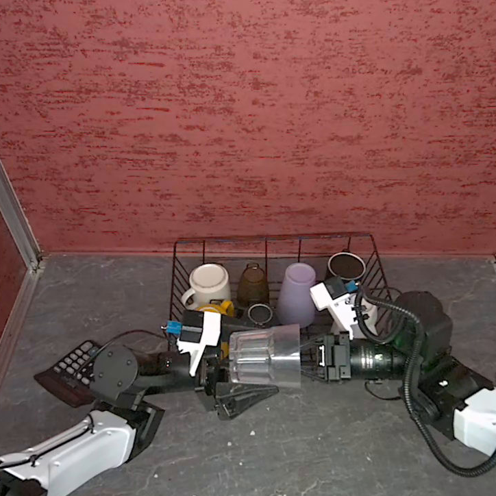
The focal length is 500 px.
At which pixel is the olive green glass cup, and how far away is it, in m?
(253, 284), 1.054 m
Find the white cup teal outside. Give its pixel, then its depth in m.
(260, 312), 0.956 m
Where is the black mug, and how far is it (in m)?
(350, 265), 1.064 m
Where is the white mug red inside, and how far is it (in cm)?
(208, 283), 104.6 cm
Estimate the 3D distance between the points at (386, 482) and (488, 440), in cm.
37.1
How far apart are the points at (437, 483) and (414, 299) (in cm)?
44.2
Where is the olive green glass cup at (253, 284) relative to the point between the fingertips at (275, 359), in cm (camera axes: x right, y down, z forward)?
-2.5, -11.4, 39.8
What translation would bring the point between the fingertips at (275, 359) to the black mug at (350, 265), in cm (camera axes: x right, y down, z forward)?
18.3, -15.6, 40.8
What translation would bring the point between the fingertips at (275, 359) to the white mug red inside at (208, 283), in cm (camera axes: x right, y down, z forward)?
-11.9, -11.7, 39.0
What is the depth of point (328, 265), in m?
1.058
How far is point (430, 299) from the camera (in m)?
0.618
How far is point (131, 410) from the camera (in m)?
0.657
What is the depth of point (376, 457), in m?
0.913
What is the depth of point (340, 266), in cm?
106.0
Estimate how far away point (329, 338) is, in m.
0.665
